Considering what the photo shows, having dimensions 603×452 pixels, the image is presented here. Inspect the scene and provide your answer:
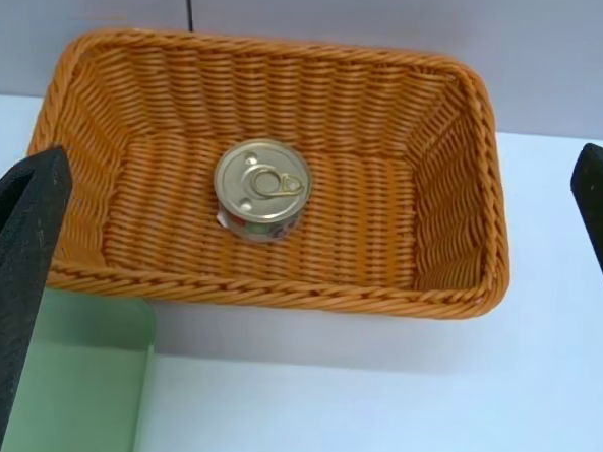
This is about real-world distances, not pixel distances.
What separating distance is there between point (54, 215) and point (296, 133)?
403mm

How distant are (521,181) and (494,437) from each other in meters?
0.203

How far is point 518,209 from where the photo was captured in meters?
0.517

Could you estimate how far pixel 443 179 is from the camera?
46.6cm

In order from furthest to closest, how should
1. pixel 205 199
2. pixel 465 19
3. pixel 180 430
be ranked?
pixel 205 199 → pixel 465 19 → pixel 180 430

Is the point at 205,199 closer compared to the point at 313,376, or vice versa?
the point at 313,376

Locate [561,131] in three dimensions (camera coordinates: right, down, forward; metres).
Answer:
(0.213, -0.078, 0.551)

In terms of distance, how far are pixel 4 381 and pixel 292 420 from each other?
352 mm

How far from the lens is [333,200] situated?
49.3 cm

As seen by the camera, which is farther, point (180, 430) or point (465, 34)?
point (465, 34)

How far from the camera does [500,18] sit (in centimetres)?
44.6

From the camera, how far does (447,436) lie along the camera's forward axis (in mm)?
428

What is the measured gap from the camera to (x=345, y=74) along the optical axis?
47.0 cm

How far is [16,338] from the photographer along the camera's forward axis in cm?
9.3

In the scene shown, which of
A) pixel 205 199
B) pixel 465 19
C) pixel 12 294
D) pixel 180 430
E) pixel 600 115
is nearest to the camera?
pixel 12 294

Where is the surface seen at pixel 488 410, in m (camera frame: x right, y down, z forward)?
(0.120, 0.119, 0.439)

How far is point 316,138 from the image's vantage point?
50.7cm

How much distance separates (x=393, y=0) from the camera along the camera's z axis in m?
0.432

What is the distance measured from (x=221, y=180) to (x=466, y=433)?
0.746ft

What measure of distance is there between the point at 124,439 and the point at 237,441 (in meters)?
0.070

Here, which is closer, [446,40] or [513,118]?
[446,40]

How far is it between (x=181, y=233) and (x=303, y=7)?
0.178 metres

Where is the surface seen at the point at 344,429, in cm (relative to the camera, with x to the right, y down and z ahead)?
(2.6, 12.8, 42.4)
